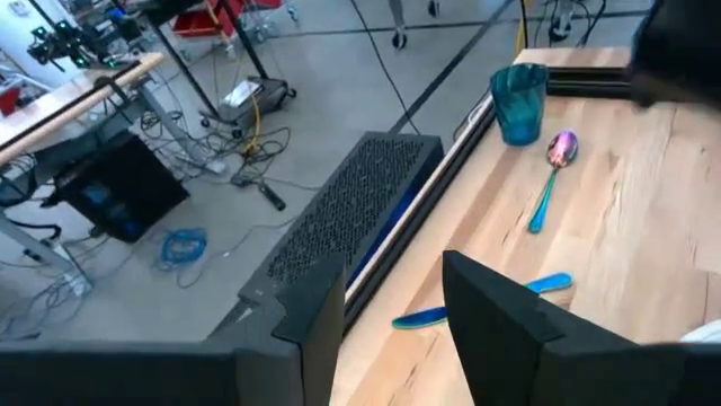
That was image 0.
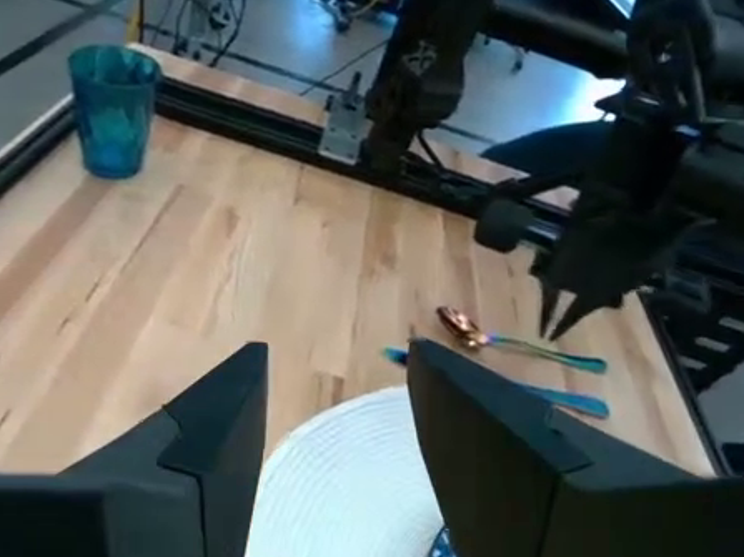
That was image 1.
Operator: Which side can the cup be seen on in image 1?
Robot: left
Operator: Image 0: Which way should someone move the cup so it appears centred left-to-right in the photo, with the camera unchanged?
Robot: left
